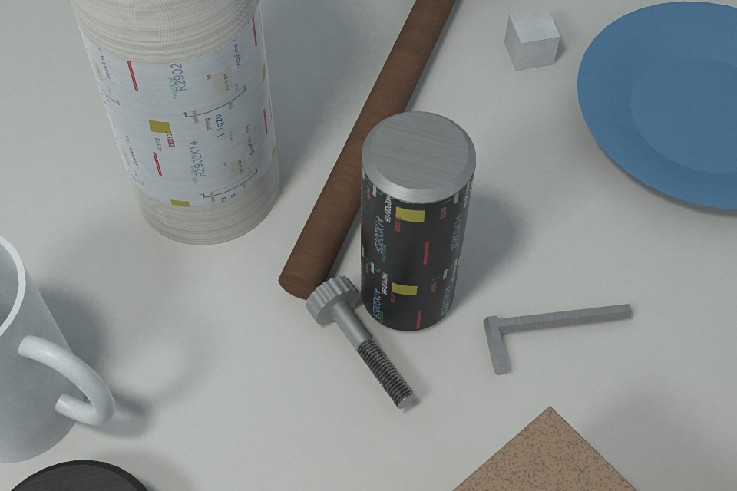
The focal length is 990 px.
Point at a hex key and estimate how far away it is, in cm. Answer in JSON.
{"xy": [540, 322], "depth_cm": 55.2}
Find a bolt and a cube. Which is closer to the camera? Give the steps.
Bolt: pixel (340, 311), depth ≈ 54.0 cm
Cube: pixel (531, 39), depth ≈ 64.0 cm
Depths: 54.0 < 64.0
Closer to the camera: bolt
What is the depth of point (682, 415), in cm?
53.1
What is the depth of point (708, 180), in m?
0.603
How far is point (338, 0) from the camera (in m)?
0.695
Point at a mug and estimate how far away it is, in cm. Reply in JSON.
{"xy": [32, 383], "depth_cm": 46.7}
